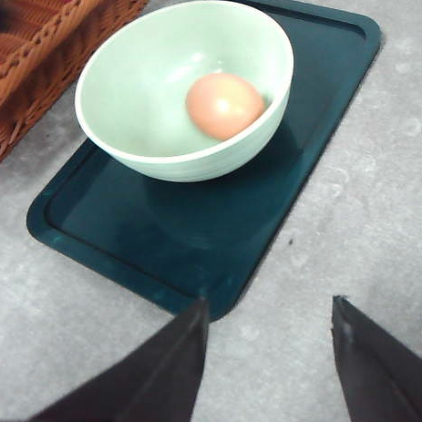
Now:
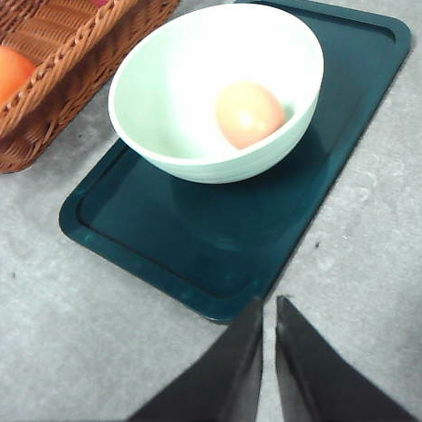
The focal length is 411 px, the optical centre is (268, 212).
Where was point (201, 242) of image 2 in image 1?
[174, 242]
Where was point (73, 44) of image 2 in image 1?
[38, 41]
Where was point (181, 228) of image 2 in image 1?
[154, 227]
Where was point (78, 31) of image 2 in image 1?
[44, 28]
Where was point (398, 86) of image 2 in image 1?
[369, 83]
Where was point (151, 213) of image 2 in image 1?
[123, 213]
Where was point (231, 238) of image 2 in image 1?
[204, 237]
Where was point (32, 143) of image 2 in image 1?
out of view
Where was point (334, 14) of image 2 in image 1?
[305, 11]
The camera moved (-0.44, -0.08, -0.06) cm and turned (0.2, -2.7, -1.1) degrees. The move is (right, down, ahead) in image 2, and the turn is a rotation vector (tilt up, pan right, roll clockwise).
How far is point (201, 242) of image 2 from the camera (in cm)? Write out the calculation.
Match in image 1: (174, 242)
Lens distortion: small
Corrected for the turn = (174, 242) rotated by (-0.2, 2.7, 1.1) degrees = (194, 242)
Disparity in x = 194 − 201 = -7 px, too small to triangulate
Depth by eye ≈ 26.4 cm
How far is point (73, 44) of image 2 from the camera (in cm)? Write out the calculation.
Match in image 1: (38, 41)
Lens distortion: small
Corrected for the turn = (38, 41) rotated by (-0.2, 2.7, 1.1) degrees = (66, 43)
Disparity in x = 66 − 73 = -7 px, too small to triangulate
Depth by eye ≈ 29.1 cm
